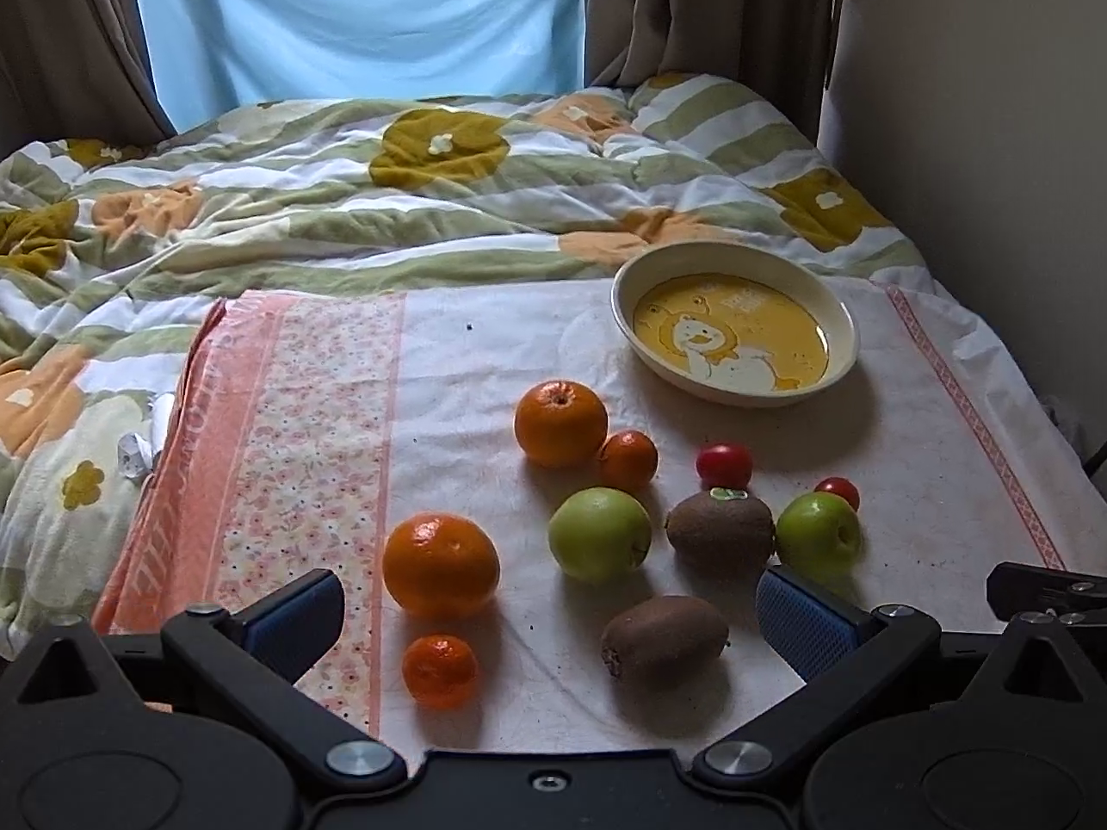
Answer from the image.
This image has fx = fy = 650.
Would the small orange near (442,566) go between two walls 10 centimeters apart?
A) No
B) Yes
B

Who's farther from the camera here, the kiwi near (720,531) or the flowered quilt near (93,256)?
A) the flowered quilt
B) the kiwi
A

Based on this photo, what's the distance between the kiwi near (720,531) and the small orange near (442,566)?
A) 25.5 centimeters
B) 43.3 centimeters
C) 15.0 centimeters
C

